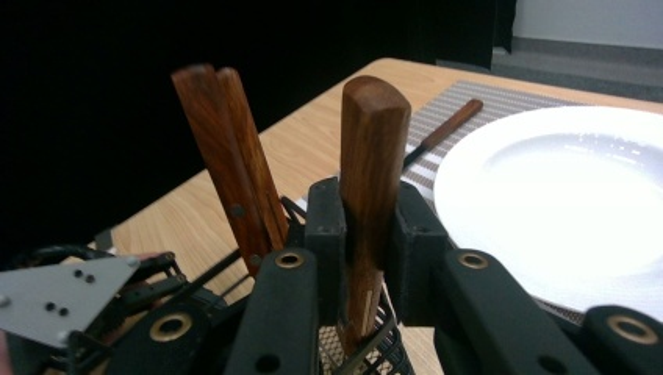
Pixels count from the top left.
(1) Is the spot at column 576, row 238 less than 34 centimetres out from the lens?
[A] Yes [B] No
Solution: A
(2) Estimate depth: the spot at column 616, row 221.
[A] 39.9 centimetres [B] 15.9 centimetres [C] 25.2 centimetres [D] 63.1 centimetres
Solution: C
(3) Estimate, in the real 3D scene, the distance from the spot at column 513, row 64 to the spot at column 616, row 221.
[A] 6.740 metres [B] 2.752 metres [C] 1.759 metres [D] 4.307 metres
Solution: C
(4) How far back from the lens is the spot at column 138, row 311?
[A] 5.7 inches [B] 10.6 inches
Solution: B
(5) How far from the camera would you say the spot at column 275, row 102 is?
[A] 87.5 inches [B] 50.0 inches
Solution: B
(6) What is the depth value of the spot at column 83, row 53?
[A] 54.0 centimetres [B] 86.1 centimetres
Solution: B
